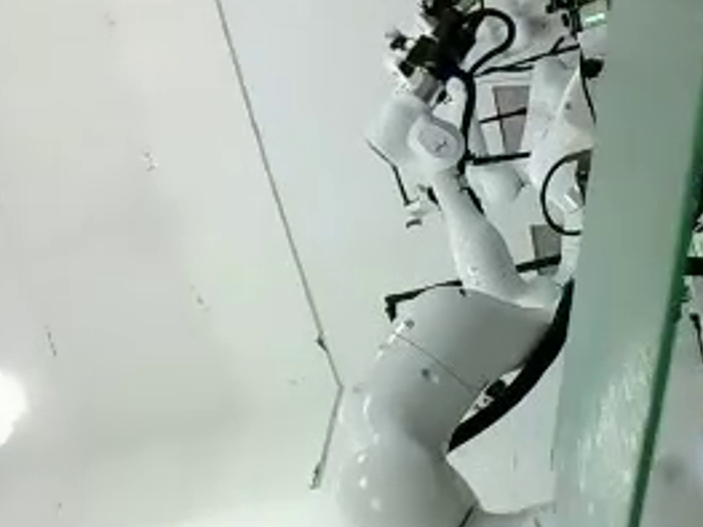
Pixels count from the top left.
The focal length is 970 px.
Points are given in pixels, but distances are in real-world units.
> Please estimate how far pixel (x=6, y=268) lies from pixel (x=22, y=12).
Close to 1.47 m.
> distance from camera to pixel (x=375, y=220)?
It's roughly 5.43 m from the lens.
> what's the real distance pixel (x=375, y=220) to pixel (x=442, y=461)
Roughly 4.62 m in a straight line.
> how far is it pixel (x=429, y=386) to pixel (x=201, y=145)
About 4.55 m, straight-line.
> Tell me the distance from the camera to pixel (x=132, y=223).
5.39 m, roughly.
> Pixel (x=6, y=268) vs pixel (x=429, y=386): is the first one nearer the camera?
No.
